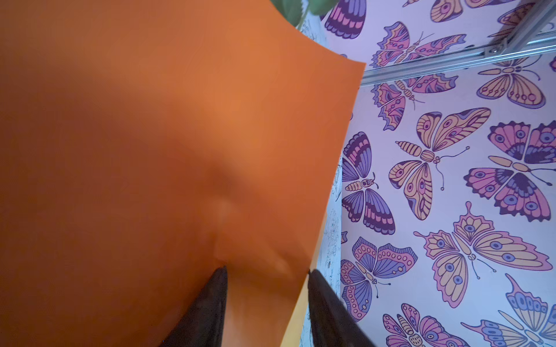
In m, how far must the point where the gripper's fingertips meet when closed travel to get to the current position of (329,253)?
0.45

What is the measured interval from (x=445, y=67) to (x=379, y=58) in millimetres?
184

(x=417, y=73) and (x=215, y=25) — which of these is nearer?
(x=215, y=25)

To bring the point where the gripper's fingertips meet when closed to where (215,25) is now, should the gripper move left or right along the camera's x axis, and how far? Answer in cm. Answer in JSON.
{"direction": "left", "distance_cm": 1.9}

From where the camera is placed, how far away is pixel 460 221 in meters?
0.54

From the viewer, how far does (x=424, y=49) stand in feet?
1.78

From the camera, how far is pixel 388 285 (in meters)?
0.62

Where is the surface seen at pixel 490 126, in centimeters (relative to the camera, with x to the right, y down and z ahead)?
(60.6, -10.9, 52.7)

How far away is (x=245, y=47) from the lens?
0.278 ft

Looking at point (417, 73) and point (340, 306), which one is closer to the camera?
point (340, 306)

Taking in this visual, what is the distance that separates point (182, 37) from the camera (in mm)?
65

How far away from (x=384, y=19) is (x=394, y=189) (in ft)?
1.47

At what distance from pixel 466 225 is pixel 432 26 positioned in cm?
49.6

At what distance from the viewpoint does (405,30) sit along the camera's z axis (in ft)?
1.59

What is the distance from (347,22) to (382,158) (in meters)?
0.40

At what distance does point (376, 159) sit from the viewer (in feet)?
2.15

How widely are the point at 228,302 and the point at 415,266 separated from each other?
2.365 feet

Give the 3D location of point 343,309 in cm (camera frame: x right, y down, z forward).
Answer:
(2.6, 4.5, 6.7)

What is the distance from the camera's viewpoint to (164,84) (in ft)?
0.20

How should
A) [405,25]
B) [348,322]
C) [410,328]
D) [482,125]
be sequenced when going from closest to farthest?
1. [348,322]
2. [405,25]
3. [482,125]
4. [410,328]

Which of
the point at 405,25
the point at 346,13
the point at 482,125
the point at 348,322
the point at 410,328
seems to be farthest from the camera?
the point at 410,328

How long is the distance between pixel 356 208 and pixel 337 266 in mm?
199

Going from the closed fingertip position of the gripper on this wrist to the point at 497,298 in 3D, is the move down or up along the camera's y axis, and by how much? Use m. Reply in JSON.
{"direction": "down", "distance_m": 0.258}

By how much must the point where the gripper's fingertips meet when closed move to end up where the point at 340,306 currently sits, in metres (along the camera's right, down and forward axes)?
(0.026, -0.006, -0.026)

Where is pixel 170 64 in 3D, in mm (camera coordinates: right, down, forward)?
(-31, -32, 63)

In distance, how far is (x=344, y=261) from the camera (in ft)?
2.25
